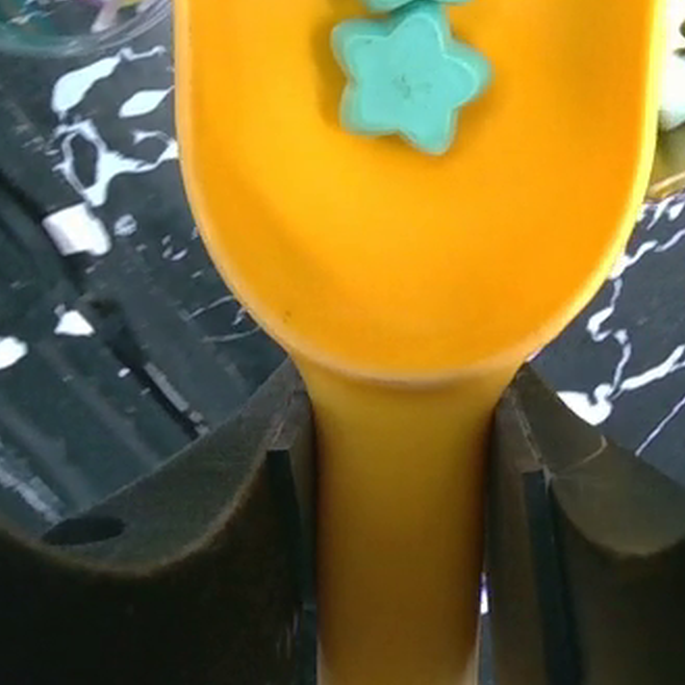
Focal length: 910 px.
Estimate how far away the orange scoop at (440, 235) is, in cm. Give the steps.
Actual size ~ 5.2 cm
Edges: (205, 235), (625, 235)
Size in the image = 625 - 205 = 420 px
Depth = focal length * actual size / size in the image = 910 * 5.2 / 420 = 11.3 cm
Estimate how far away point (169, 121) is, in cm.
27.9
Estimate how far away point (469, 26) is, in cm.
12.2
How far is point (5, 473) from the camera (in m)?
0.336
